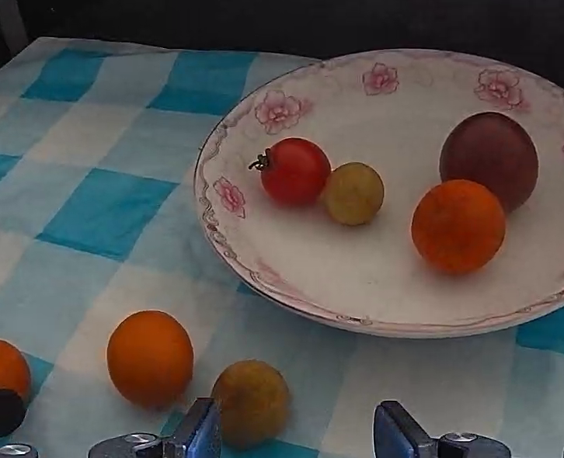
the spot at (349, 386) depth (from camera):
18.8 centimeters
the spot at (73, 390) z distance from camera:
19.8 centimeters
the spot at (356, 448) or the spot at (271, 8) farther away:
the spot at (271, 8)
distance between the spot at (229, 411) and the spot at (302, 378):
3.4 centimeters
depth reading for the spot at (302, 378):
19.3 centimeters
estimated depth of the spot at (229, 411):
16.9 centimeters
